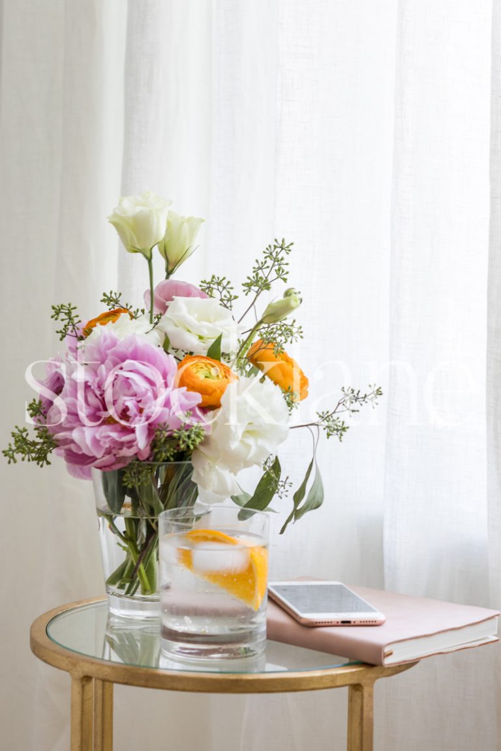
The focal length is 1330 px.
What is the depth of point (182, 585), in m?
1.07
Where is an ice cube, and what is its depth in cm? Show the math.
Location: (219, 559)
Opposite edges: (192, 557), (248, 559)
Size in the image = sqrt((248 - 192)^2 + (559 - 557)^2) = 56 px
Actual size ≈ 4.5 cm
Distance = focal length * actual size / size in the image = 1330 * 4.5 / 56 = 106.9 cm
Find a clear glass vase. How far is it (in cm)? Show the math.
Location: (137, 529)
Opposite edges: (122, 617), (148, 463)
Size in the image = sqrt((148 - 122)^2 + (617 - 463)^2) = 156 px
Actual size ≈ 13.5 cm
Distance = focal length * actual size / size in the image = 1330 * 13.5 / 156 = 115.1 cm
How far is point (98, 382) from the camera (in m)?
1.08
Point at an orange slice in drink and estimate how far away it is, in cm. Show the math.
Location: (231, 577)
Opposite edges: (184, 536), (265, 589)
Size in the image = sqrt((265 - 184)^2 + (589 - 536)^2) = 97 px
Actual size ≈ 7.7 cm
Distance = focal length * actual size / size in the image = 1330 * 7.7 / 97 = 105.6 cm
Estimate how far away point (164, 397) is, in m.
1.07
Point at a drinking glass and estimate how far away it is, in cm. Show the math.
Location: (212, 582)
Opposite edges: (212, 505), (212, 658)
Size in the image = 658 - 505 = 153 px
Actual size ≈ 12.4 cm
Distance = focal length * actual size / size in the image = 1330 * 12.4 / 153 = 107.8 cm
